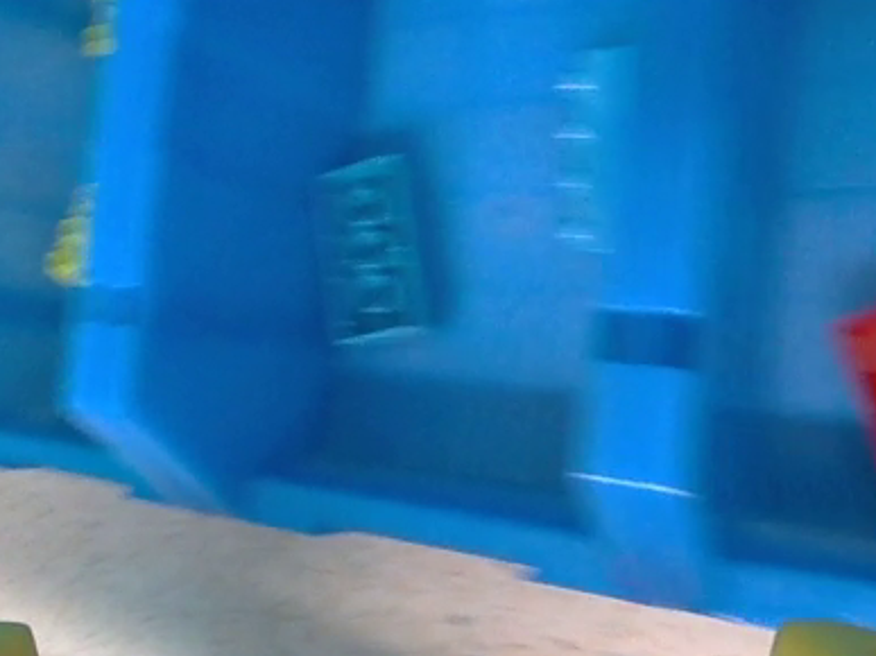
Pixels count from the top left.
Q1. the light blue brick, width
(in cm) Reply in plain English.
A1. Just about 3.5 cm.

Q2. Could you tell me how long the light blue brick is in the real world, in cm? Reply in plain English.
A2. Around 6.4 cm, longest side.

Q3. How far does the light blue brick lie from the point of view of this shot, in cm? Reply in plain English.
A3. 31.7 cm.

